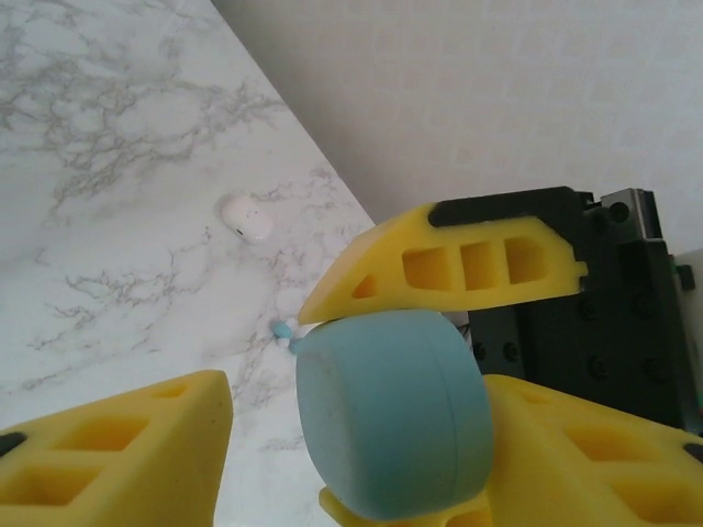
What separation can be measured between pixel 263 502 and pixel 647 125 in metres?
0.596

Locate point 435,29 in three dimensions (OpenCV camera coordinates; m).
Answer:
(0.117, -0.318, 0.579)

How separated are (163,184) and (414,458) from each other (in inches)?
17.14

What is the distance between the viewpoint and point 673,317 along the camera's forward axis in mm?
103

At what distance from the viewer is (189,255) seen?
0.424 m

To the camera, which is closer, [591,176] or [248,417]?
[248,417]

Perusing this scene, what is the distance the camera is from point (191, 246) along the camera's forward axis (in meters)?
0.431

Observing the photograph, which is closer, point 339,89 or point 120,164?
point 120,164

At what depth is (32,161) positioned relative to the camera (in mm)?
361

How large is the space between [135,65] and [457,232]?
1.703 ft

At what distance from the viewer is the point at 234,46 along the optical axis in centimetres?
62.9

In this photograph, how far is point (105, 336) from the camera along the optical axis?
1.118 ft

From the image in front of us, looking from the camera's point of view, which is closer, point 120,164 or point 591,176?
point 120,164

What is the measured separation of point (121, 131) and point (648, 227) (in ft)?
1.527

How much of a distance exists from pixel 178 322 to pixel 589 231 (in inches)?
14.23

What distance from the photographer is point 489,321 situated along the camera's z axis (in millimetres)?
152

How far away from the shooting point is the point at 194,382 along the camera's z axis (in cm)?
7.8

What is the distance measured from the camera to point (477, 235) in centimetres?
9.8

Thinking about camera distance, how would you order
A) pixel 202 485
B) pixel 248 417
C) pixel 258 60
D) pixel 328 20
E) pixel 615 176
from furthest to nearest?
1. pixel 258 60
2. pixel 328 20
3. pixel 615 176
4. pixel 248 417
5. pixel 202 485

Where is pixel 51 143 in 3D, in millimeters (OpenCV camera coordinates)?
(-267, -107, 379)

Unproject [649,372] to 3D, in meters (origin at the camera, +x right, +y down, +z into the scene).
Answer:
(0.076, 0.028, 0.107)

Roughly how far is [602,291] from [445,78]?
0.557m

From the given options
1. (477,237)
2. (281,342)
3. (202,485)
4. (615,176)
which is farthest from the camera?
(615,176)
